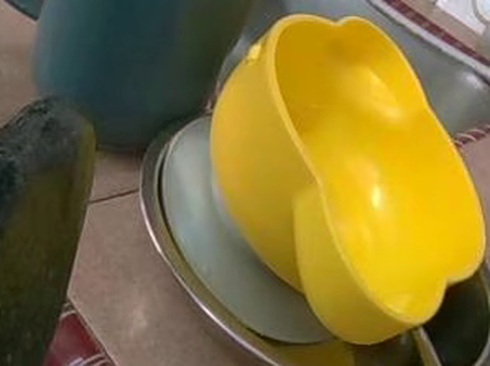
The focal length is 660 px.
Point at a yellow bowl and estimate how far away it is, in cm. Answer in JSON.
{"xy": [346, 186], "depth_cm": 26.4}
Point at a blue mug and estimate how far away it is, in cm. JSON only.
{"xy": [140, 22], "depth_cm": 23.7}
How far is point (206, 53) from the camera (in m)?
0.252
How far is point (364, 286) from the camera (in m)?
0.170
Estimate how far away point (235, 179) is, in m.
0.203
